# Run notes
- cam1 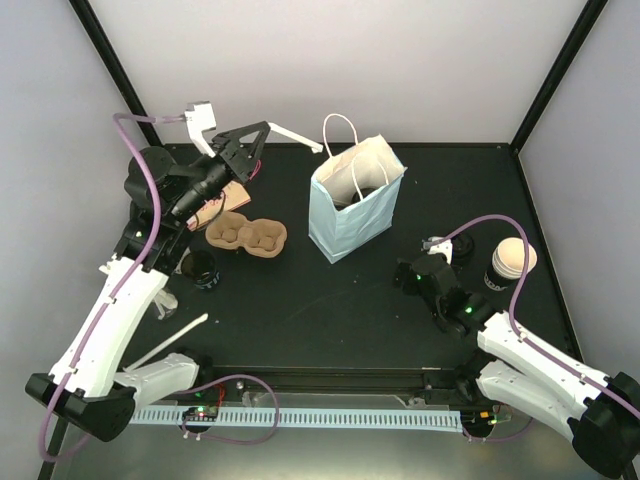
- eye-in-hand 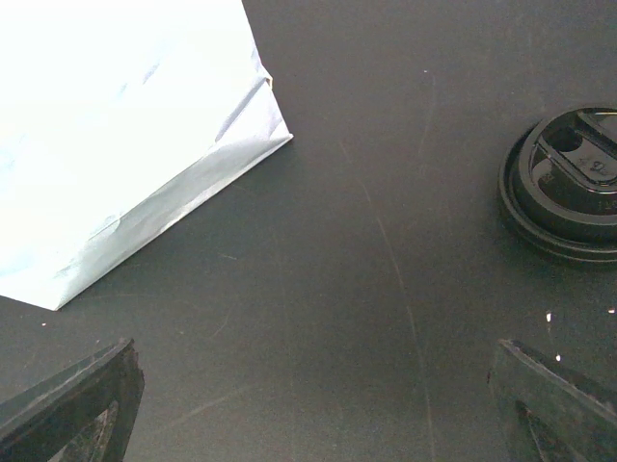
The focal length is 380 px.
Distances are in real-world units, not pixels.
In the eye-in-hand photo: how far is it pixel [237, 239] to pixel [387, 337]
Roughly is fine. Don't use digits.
twelve centimetres
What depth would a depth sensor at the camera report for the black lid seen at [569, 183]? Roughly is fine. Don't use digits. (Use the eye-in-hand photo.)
nineteen centimetres
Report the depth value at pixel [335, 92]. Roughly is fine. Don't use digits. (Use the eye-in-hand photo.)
thirty centimetres
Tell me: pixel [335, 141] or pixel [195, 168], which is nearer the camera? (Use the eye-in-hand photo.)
pixel [195, 168]
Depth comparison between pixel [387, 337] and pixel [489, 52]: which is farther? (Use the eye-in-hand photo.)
pixel [489, 52]
